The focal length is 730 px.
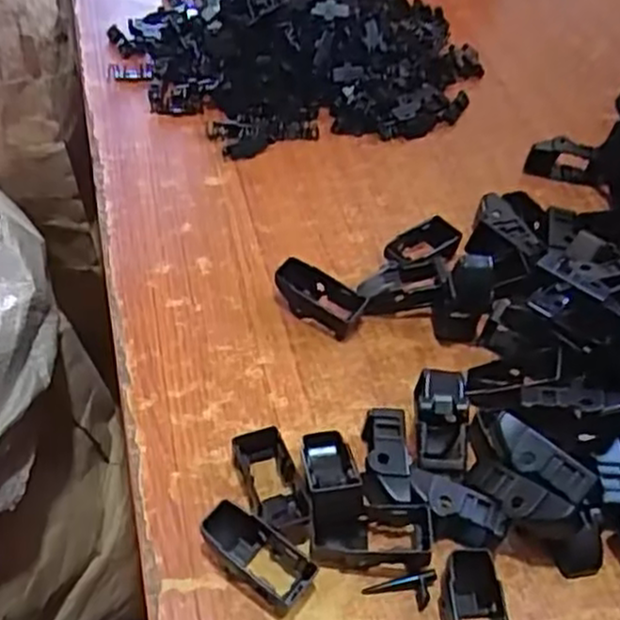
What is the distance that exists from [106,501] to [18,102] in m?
0.39

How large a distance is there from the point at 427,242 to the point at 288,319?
9.9 cm

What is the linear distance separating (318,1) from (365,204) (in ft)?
0.53

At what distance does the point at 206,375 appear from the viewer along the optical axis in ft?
1.21

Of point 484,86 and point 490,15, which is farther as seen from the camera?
point 490,15

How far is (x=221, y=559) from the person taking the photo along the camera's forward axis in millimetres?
302

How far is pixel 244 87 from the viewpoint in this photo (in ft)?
1.65

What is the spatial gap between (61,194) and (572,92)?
1.403 ft

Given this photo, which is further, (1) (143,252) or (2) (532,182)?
(2) (532,182)

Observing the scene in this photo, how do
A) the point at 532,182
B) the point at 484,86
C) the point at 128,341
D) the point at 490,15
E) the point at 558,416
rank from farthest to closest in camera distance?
1. the point at 490,15
2. the point at 484,86
3. the point at 532,182
4. the point at 128,341
5. the point at 558,416

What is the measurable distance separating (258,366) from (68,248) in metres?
0.39

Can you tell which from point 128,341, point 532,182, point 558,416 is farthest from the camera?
point 532,182

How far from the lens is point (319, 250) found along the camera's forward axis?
0.43 metres

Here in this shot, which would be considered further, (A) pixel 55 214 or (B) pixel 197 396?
(A) pixel 55 214

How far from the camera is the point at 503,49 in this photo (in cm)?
59.5

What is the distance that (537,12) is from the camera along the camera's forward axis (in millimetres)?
636

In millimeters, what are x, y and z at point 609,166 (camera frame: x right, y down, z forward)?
(197, -93, 496)

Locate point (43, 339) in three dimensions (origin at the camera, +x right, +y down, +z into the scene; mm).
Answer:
(-201, 22, 543)

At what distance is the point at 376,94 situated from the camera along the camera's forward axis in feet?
1.70

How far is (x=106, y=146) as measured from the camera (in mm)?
471

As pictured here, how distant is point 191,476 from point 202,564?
0.140 ft

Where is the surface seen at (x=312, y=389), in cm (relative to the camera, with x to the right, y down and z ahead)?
(0.1, 4.1, 37.1)

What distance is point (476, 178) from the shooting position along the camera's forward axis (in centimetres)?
49.3
